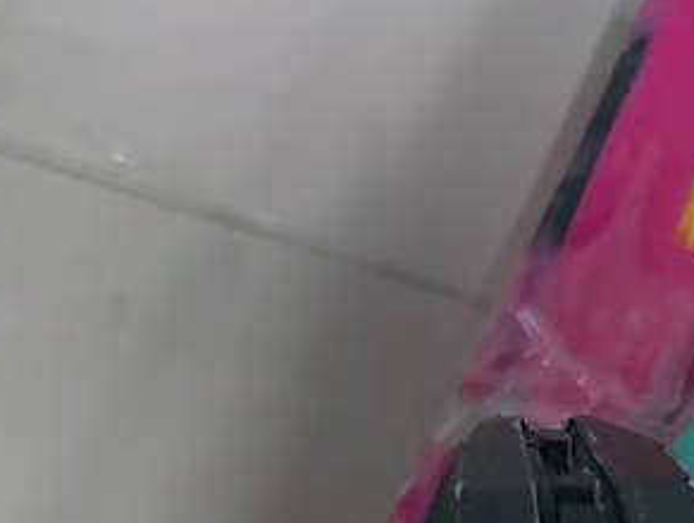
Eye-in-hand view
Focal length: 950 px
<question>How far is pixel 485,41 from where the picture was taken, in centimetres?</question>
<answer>Roughly 19.4 cm from the viewpoint.</answer>
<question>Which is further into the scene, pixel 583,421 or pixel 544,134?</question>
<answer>The farther one is pixel 544,134.</answer>
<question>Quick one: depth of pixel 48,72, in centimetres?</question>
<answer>It's 19.1 cm away.</answer>
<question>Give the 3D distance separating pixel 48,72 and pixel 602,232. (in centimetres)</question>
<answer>It comes to 11.1 cm.</answer>
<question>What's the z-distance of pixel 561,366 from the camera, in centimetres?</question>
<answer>Roughly 13.2 cm from the viewpoint.</answer>
